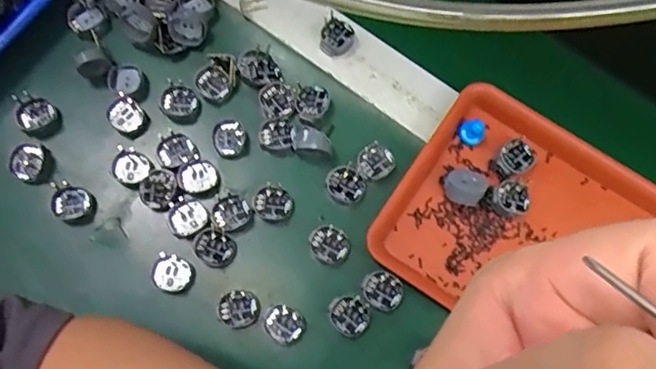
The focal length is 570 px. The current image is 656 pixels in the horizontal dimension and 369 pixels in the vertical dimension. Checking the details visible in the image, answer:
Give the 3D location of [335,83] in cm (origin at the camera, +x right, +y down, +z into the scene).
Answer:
(0.6, -8.0, 44.8)

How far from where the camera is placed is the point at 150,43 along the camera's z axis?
0.442 meters

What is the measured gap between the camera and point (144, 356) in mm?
260

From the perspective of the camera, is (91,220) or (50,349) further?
(91,220)

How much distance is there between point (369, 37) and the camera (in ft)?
1.457

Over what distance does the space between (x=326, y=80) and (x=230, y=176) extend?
0.350 feet

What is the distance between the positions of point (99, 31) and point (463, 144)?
0.299m

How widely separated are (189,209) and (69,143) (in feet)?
0.394

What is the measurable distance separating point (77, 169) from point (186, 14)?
148 mm

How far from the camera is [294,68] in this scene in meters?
0.450

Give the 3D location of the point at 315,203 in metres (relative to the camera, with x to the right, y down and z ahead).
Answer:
(-0.009, 0.014, 0.416)

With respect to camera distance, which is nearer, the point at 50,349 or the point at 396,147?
the point at 50,349

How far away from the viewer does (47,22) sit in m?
0.451

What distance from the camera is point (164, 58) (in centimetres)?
44.7

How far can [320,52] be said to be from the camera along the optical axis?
45.0 cm

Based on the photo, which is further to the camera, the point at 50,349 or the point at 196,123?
the point at 196,123

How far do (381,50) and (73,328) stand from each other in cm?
29.1

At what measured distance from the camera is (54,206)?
40.6 cm

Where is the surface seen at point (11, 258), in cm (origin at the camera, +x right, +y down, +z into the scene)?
(-23.7, 5.5, 42.3)

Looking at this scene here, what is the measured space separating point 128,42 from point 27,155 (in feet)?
0.373

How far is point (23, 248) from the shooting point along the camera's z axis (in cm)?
42.2
